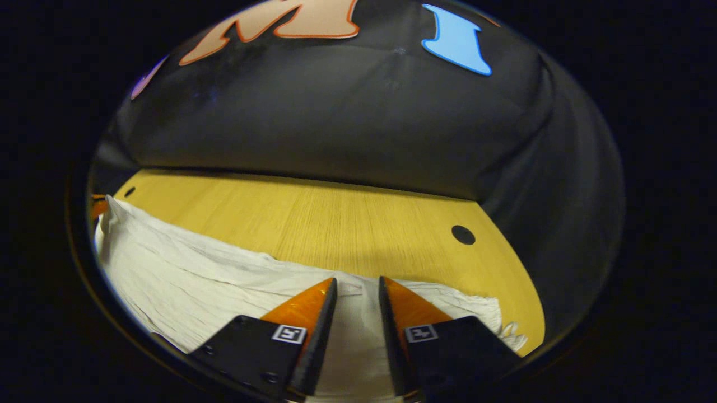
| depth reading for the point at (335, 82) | 0.199 metres |
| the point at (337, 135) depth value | 0.267 metres |
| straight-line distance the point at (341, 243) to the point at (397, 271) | 0.083 metres |
